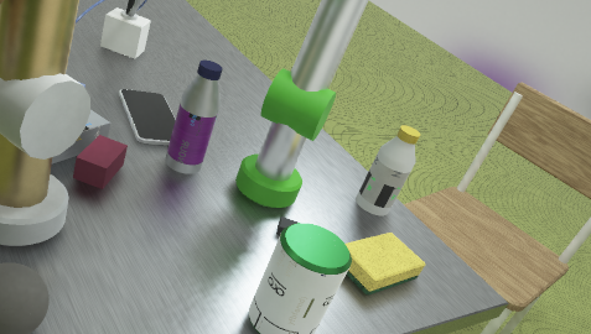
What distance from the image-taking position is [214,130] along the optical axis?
36.64 inches

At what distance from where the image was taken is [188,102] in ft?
2.445

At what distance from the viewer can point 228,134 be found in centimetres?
93.6

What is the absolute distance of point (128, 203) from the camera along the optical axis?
2.271 ft

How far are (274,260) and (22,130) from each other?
255mm

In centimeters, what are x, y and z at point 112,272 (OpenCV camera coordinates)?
(-18.9, 10.9, 58.5)

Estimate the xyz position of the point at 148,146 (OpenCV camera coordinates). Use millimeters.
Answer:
(-209, -29, 819)

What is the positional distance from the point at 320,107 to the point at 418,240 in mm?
269

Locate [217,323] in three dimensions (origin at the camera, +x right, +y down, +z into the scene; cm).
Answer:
(-7.9, 15.9, 57.7)

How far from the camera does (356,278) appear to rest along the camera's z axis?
28.12 inches

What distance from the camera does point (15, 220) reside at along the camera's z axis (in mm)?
551

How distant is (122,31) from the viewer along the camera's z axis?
1.033 m

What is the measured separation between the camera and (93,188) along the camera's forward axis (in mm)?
693

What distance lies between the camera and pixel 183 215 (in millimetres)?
710
